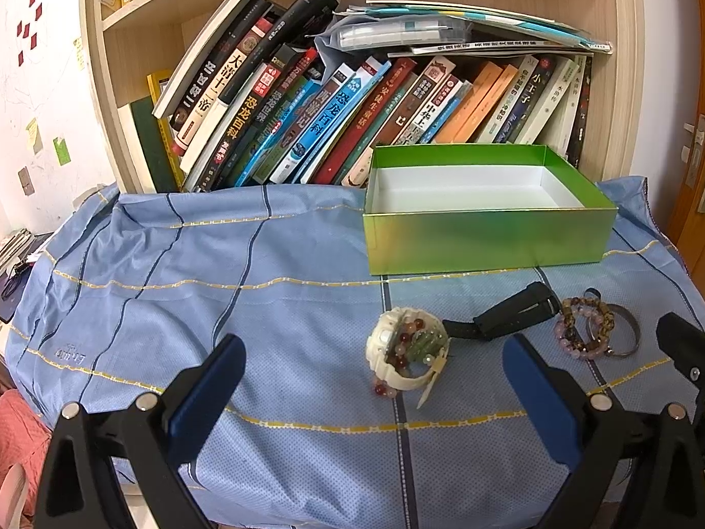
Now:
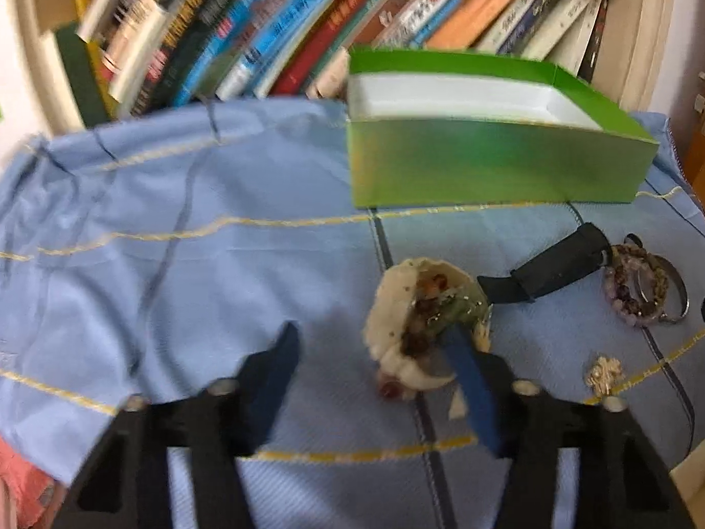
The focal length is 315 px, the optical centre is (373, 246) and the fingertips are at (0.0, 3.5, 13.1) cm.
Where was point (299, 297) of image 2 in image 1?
[328, 331]
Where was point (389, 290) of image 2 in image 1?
[380, 325]
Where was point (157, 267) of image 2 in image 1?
[226, 307]
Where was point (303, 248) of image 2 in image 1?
[333, 301]
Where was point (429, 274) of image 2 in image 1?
[411, 318]
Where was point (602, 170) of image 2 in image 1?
[564, 239]
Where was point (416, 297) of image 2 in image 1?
[399, 330]
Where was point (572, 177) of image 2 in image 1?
[542, 246]
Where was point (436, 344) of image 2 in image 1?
[410, 359]
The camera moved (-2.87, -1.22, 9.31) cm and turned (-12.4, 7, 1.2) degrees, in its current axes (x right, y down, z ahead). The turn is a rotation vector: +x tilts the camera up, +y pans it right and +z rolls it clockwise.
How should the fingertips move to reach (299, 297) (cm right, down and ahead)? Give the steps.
Match in image 1: (328, 331)
Lens distortion: too large to triangulate
Estimated depth ≈ 17.8 cm
Right of the camera ≈ -4.3 cm
Down from the camera ≈ 3.0 cm
Offset = (right, down, depth) - fingertips = (-4.3, 3.0, 17.8) - (0.0, 3.5, 13.1) = (-4.3, -0.5, 4.7) cm
Is that point where the fingertips would close? no
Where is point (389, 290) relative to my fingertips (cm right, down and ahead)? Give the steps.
Match in image 1: (380, 325)
Lens distortion: small
Without the rotation = (380, 325) rotated by (12.4, -7, -1.2) degrees = (343, 256)
Parallax in x = 343 - 389 = -46 px
Pixels from centre = 343 - 373 = -30 px
Depth = (focal length · move right - pixels from centre · move ahead) / parallax = (315 · (-2.87) - (-30) · 9.31) / (-46) = (-904.05 - (-279.3)) / (-46) = -624.75 / (-46) = 13.6 cm
Right of the camera = (x - centre x) · depth / focal length = (389 - 373) · 13.6 / 315 = 0.7 cm
Down from the camera = (y - centre y) · depth / focal length = (290 - 246) · 13.6 / 315 = 1.9 cm
Offset = (right, down, depth) - fingertips = (0.7, 1.9, 13.6) - (0.0, 3.5, 13.1) = (0.7, -1.6, 0.5) cm
Is that point where the fingertips would close? maybe
